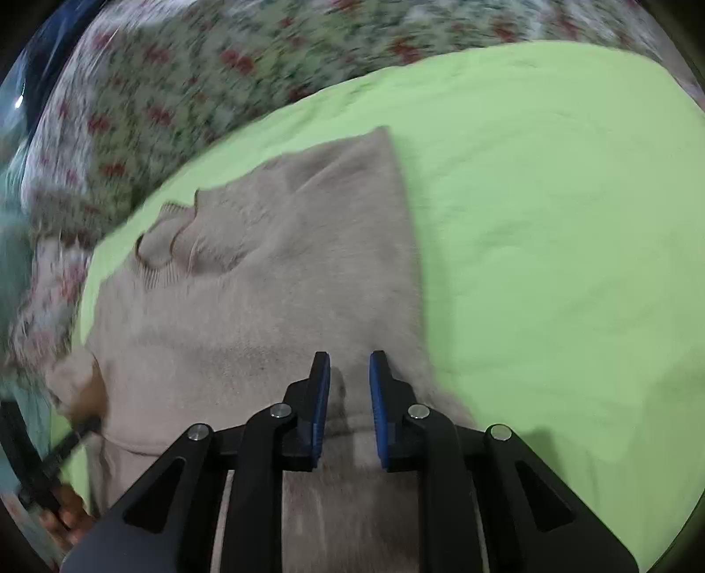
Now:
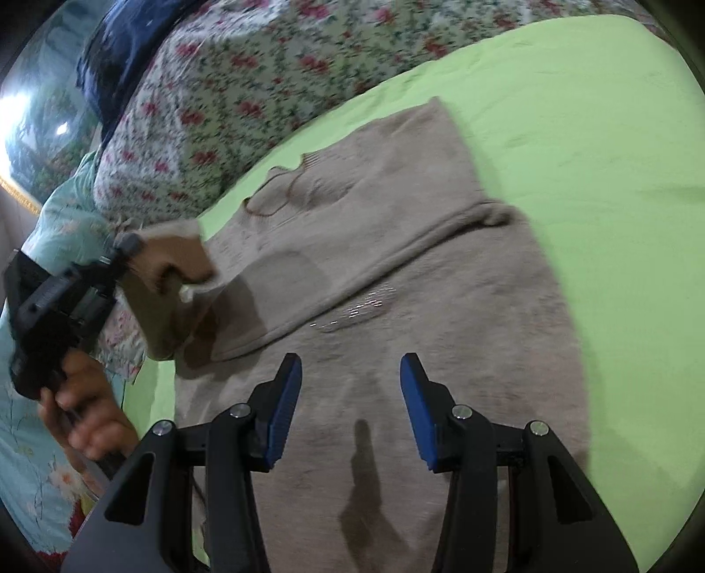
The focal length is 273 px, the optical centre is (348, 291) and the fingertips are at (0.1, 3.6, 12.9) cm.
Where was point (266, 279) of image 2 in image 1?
[146, 365]
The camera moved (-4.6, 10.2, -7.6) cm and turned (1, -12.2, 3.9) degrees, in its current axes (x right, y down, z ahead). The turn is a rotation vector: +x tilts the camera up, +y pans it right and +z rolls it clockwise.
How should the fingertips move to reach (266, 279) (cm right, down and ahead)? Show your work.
Same point in image 1: (146, 365)
Lens distortion: too large to triangulate
Depth ≈ 31.3 cm
Right of the camera ≈ -9.7 cm
Down from the camera ≈ -1.5 cm
From the fingertips = (right, down, depth) - fingertips = (-9.7, -1.5, 31.3) - (0.1, 3.6, 12.9) = (-9.8, -5.1, 18.4) cm
Is that point where the fingertips would close? no
